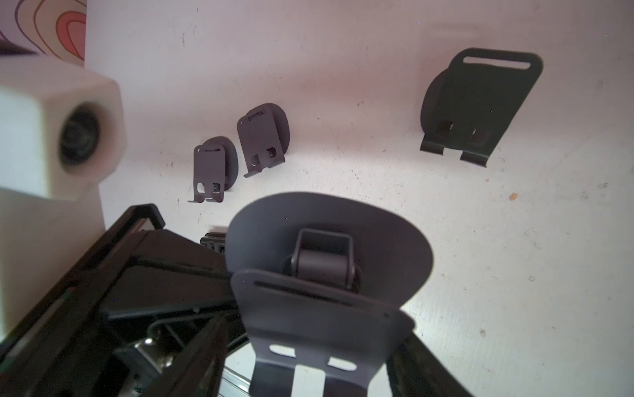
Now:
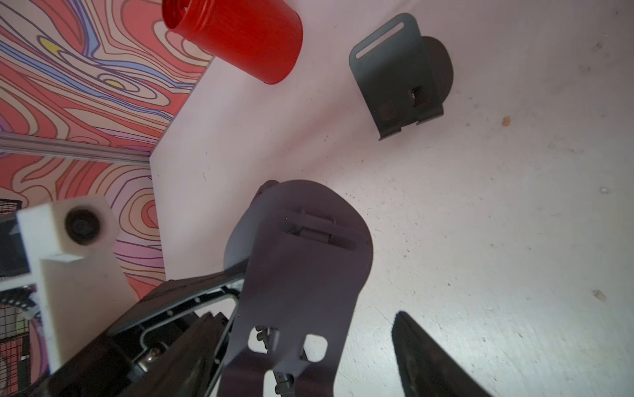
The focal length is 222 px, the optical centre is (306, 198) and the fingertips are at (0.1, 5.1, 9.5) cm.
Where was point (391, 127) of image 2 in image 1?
[433, 143]
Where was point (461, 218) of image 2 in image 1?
[434, 246]
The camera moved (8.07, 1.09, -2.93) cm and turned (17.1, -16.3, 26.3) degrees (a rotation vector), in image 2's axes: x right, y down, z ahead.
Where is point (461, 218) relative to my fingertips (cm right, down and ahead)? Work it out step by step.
Same point in image 1: (434, 246)
Lens distortion: small
Without the rotation = (434, 246) rotated by (-17.1, 16.3, -26.3) degrees = (584, 238)
Disparity in x = 584 - 461 = 123 px
Pixels from centre = 584 - 306 = 278 px
Depth = (focal length * move right - pixels from centre * move ahead) / disparity = (222 * 8.07 - 278 * (-2.93)) / 123 = (1791.54 - (-814.54)) / 123 = 2606.08 / 123 = 21.2 cm
Right of the camera = (x - centre x) * depth / focal length = (461 - 306) * 21.2 / 222 = 14.8 cm
Down from the camera = (y - centre y) * depth / focal length = (218 - 198) * 21.2 / 222 = 1.9 cm
From the fingertips = (right, down, depth) - fingertips = (14.8, 1.9, 21.2) - (0.1, 5.1, 9.5) = (14.7, -3.2, 11.7) cm
Between the fingers? no
